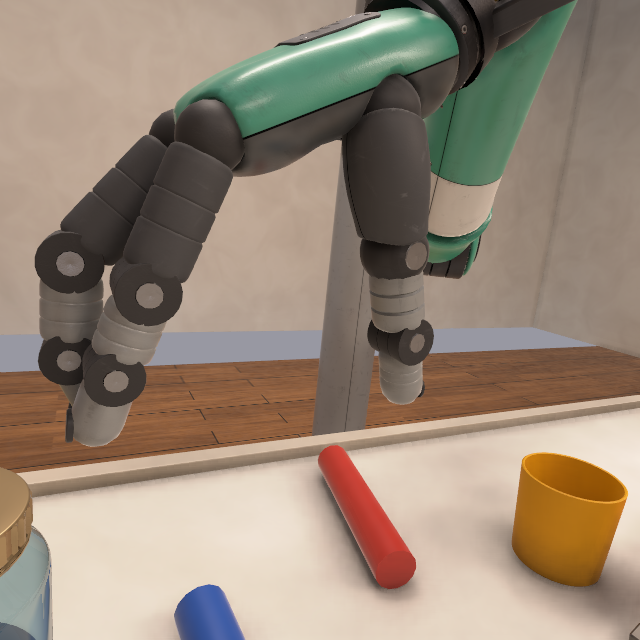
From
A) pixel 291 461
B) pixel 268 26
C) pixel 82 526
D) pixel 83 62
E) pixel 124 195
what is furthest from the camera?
pixel 268 26

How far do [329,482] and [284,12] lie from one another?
4.415 meters

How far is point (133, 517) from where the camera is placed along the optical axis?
442 mm

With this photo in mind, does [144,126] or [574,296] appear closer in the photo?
[144,126]

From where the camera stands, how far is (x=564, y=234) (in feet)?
18.961

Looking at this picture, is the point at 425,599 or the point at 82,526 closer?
the point at 425,599

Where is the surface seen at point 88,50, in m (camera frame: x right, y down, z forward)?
(-1.673, -1.947, 3.413)

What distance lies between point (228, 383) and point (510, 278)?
4.142 m

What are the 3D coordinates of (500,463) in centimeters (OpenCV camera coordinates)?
(23.8, 18.9, 62.2)

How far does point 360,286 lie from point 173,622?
71.1 centimetres

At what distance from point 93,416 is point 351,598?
299 millimetres

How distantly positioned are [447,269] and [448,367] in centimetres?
350.1

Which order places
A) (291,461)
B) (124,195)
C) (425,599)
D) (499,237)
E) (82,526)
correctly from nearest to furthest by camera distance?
(124,195) → (425,599) → (82,526) → (291,461) → (499,237)

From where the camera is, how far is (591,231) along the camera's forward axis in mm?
5473

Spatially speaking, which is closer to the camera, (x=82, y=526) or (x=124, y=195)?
(x=124, y=195)

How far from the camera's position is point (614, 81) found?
5232 millimetres

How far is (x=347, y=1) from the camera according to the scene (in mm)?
4160

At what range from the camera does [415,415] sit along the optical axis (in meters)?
2.817

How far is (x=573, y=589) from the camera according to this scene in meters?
0.406

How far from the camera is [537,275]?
601.3 cm

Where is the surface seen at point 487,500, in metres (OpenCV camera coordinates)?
(0.188, 0.203, 0.531)

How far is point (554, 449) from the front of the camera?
0.682 meters

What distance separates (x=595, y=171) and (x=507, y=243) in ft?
4.050
